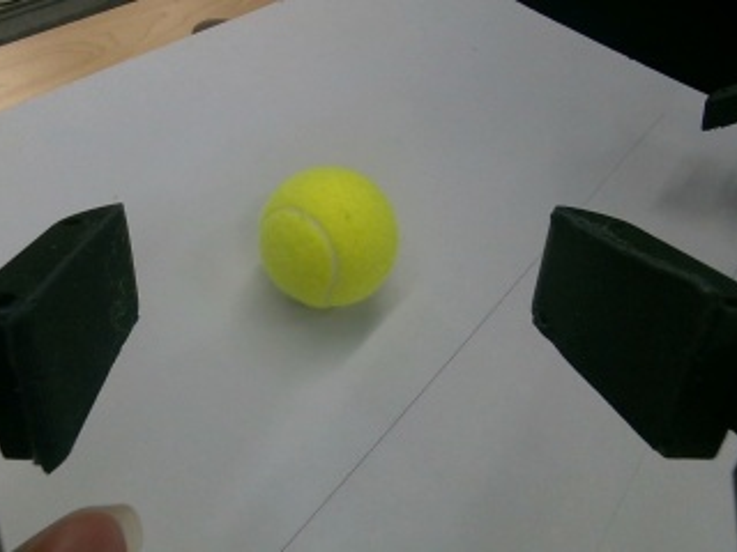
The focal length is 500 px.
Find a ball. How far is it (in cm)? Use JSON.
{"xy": [330, 238], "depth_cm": 21.0}
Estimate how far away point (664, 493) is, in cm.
22.0
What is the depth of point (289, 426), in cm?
21.7
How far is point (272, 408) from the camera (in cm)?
22.1
